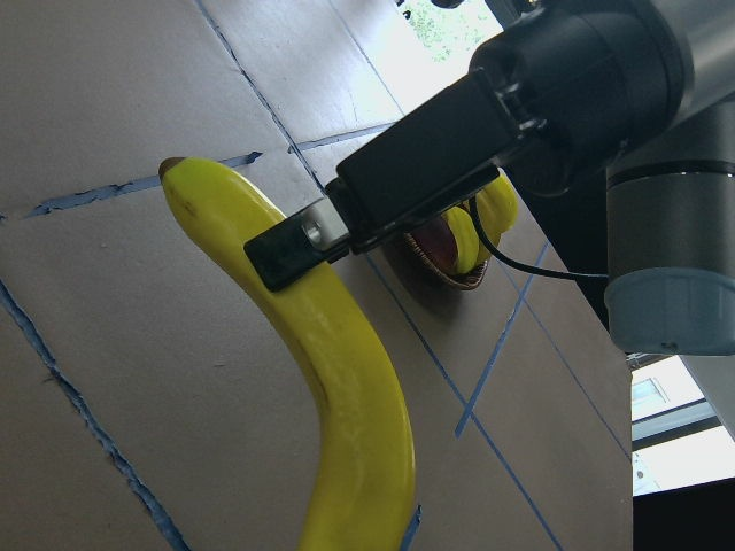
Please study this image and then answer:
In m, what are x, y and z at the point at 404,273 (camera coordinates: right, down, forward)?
(0.049, -0.006, 0.720)

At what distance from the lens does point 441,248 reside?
710 mm

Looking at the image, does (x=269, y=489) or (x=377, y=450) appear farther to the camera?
(x=269, y=489)

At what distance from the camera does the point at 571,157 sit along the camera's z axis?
21.9 centimetres

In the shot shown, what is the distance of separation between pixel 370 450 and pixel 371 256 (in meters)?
0.486

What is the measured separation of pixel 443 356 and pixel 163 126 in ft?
1.400

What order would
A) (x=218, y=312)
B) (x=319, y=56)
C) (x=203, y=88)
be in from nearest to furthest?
1. (x=218, y=312)
2. (x=203, y=88)
3. (x=319, y=56)

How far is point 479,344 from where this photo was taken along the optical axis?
78.9 centimetres

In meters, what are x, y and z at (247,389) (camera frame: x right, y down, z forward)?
(-0.099, 0.091, 0.437)

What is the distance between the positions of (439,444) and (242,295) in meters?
0.282

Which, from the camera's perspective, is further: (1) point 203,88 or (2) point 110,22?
(1) point 203,88

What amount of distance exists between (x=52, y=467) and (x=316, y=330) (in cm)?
20.8

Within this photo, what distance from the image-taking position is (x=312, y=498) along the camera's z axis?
20.0 cm

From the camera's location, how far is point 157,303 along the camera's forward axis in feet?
1.350

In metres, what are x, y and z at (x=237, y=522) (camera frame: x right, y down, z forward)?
(-0.092, 0.172, 0.375)

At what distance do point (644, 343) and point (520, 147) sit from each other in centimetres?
17.2

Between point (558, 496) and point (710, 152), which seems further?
point (558, 496)

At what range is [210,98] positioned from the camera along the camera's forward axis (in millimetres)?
583

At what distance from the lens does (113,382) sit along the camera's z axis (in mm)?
357

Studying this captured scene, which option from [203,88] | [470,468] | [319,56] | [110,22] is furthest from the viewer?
[319,56]

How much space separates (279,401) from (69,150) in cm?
26.1

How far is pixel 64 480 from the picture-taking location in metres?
0.308

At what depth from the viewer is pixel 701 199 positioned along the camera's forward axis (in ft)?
1.007
